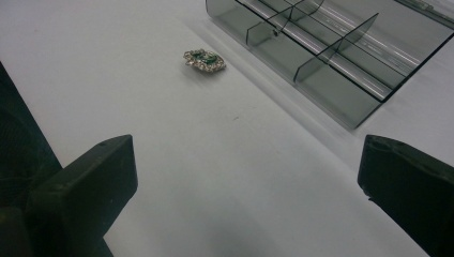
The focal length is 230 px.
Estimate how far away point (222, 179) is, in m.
0.162
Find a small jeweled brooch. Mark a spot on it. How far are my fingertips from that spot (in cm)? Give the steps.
Where the fingertips would meet: pixel (245, 141), depth ≈ 11.2 cm
Small jeweled brooch: pixel (202, 59), depth ≈ 20.6 cm
Forward = object depth − fingertip depth = 20.6 − 11.2 = 9.4 cm
Right of the fingertips ≈ -3.0 cm
Down from the fingertips ≈ -6.8 cm
Total distance = √(forward² + right² + down²) = √(9.4² + (-3.0)² + (-6.8)²) = 12.0 cm
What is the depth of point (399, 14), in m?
0.221
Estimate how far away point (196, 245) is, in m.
0.140
